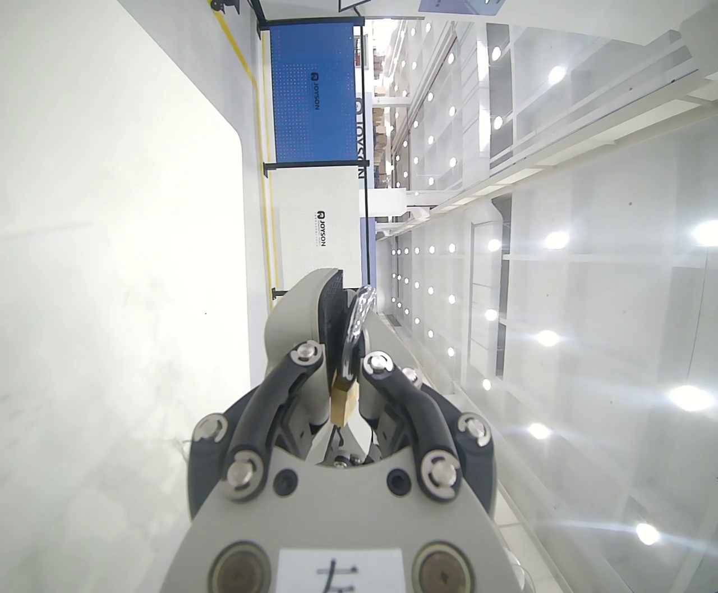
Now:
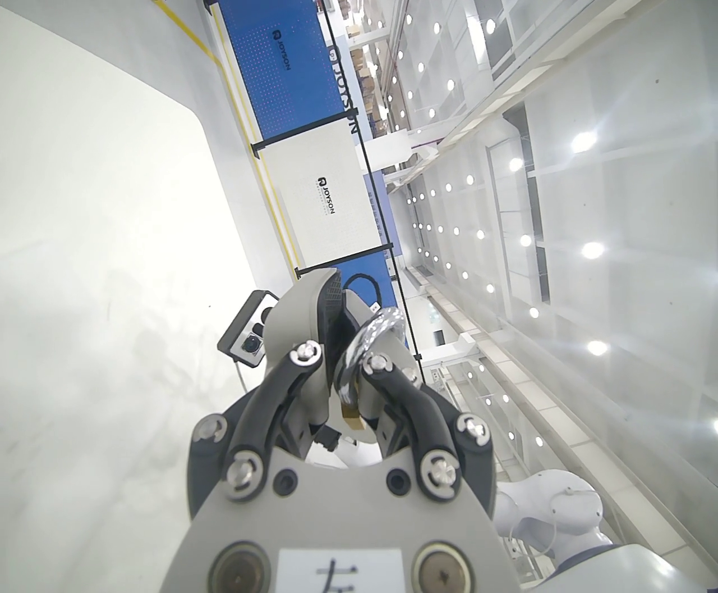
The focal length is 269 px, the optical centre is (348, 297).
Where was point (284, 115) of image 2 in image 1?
[302, 147]
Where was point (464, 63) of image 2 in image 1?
[468, 147]
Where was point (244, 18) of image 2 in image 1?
[289, 52]
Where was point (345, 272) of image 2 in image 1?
hidden
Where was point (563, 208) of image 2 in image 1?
[528, 293]
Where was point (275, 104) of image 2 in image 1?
[296, 134]
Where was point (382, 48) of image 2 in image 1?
[401, 113]
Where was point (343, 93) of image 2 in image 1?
[359, 141]
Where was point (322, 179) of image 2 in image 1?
[321, 213]
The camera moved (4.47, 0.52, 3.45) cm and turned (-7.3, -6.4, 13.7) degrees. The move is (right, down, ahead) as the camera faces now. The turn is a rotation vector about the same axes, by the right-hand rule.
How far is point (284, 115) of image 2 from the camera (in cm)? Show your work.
Same point in image 1: (302, 147)
Lens distortion: small
With the camera's turn undone = (302, 147) rotated by (7.3, 6.4, -13.7) degrees = (289, 116)
Disparity in x = 289 − 284 = 5 px, too small to triangulate
Depth ≈ 274.7 cm
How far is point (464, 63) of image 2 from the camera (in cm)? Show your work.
Same point in image 1: (468, 147)
Lens distortion: too large to triangulate
Depth ≈ 611.6 cm
